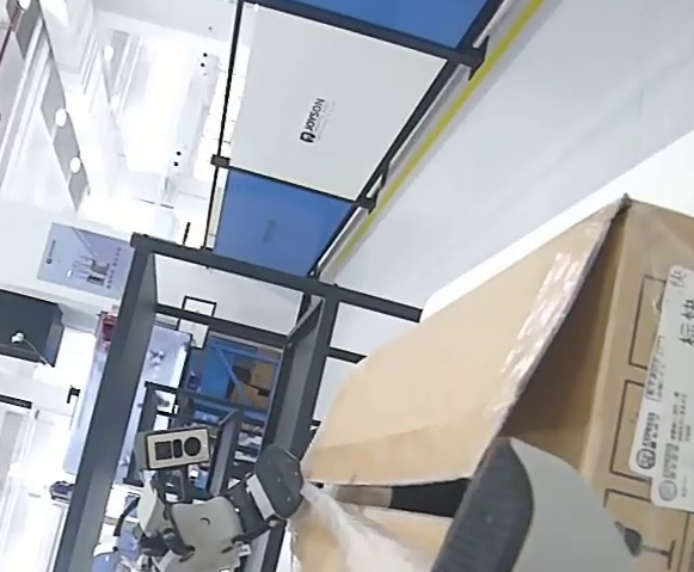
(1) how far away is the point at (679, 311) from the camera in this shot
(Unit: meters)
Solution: 0.233
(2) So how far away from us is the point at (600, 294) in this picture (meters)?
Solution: 0.234
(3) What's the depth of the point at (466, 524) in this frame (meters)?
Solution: 0.095
